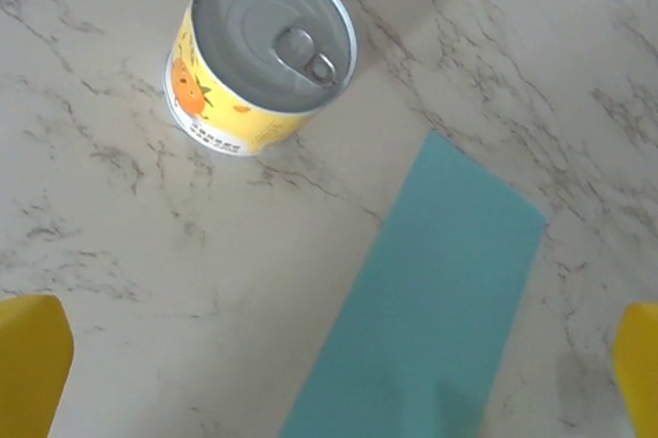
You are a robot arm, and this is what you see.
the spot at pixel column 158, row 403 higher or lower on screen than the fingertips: Lower.
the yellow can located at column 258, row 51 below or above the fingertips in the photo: Above.
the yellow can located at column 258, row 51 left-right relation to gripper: Left.
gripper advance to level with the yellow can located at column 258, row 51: 5.8 in.
